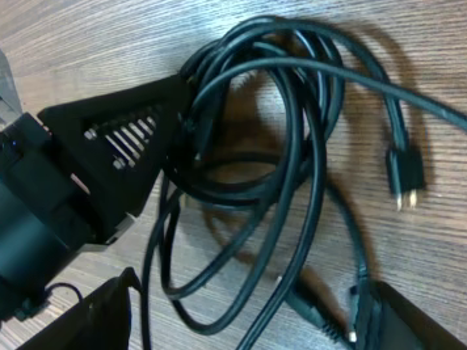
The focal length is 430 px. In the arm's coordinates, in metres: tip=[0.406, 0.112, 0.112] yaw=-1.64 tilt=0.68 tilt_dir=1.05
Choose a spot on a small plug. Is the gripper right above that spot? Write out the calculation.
Small plug: at (404, 160)
Going straight down, the gripper lands at: (405, 193)
Offset right in the image ≈ -0.002 m
Offset up in the image ≈ 0.014 m
Image right, in the arm's axes = (cos(yaw), sin(yaw)) = (cos(-1.64), sin(-1.64)) = (-0.069, -0.998)
Image up, in the arm's axes = (-sin(yaw), cos(yaw)) = (0.998, -0.069)
Move = offset right × image right + offset up × image up = -0.002 × (-0.069, -0.998) + 0.014 × (0.998, -0.069) = (0.014, 0.001) m
Target = tip + move = (0.406, 0.112) + (0.014, 0.001) = (0.420, 0.113) m
Distance to move = √(0.014² + 0.001²) = 0.014 m
Lined up (within 0.02 m)? 0.014 < 0.02, so yes
